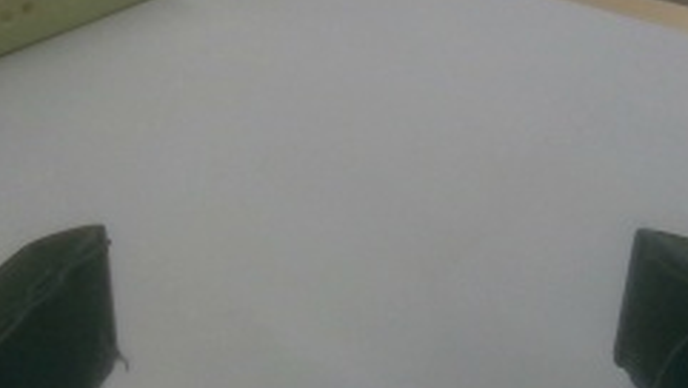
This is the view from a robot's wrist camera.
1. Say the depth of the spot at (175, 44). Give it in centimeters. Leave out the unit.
37.8
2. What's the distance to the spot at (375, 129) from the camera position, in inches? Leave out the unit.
12.0
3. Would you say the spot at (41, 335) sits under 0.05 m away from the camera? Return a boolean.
false
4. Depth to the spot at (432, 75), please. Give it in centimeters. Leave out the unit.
34.7
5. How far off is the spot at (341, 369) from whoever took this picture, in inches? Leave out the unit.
7.8
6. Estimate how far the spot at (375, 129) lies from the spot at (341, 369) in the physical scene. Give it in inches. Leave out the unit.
5.5
